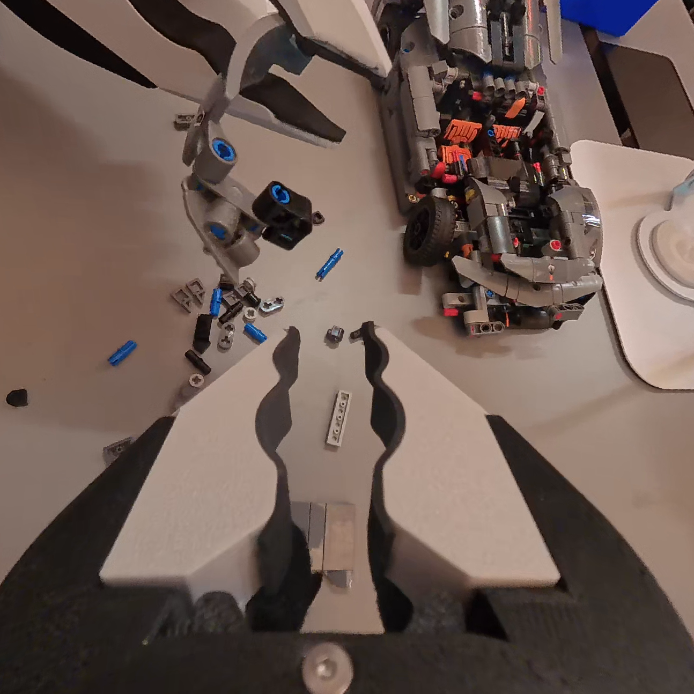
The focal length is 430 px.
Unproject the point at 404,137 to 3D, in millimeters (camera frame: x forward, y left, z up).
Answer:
(310, -40, 144)

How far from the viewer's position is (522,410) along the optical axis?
281 millimetres

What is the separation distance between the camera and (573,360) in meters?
0.31

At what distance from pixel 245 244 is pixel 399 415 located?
0.06 meters

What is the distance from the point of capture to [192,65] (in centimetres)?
14.1

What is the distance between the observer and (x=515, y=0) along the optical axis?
11.70 inches

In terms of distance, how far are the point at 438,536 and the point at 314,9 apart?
0.13 m

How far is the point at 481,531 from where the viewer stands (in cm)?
6.9

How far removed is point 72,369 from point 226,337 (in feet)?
0.26

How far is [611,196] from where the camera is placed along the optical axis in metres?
0.38

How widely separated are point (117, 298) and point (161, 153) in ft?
0.34

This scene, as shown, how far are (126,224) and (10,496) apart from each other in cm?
15.6

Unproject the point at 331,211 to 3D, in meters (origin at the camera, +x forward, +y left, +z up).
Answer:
(0.298, 0.010, 0.090)

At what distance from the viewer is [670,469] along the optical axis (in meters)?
0.29

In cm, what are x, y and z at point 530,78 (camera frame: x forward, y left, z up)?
(32.0, -12.9, 18.7)

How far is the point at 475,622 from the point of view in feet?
0.20

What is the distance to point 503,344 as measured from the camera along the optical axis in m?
0.30
